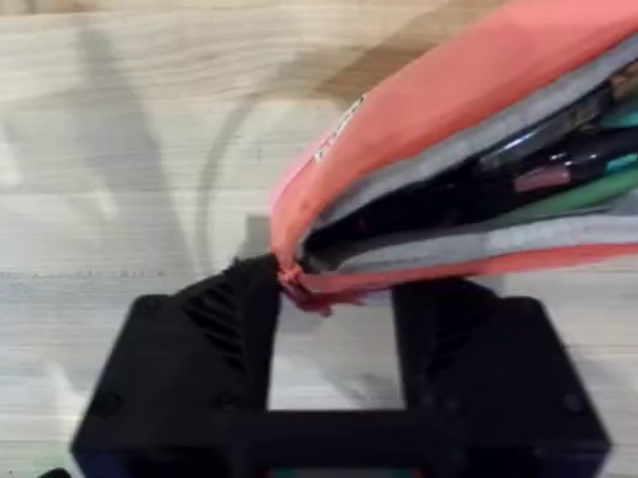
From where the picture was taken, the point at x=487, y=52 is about 0.19 m away.
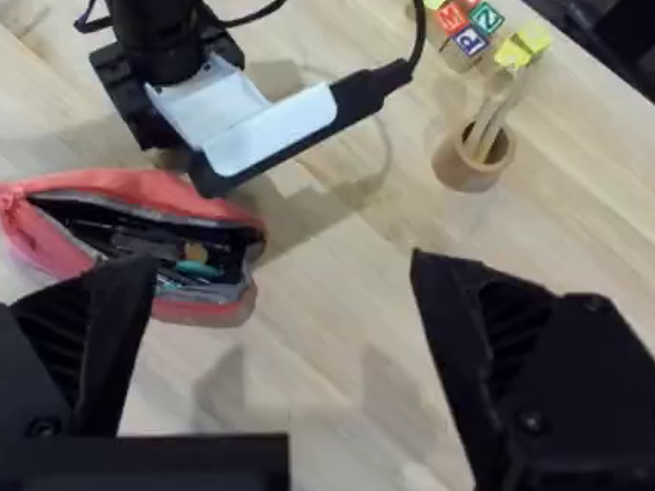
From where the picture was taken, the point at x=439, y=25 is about 0.57 m away.
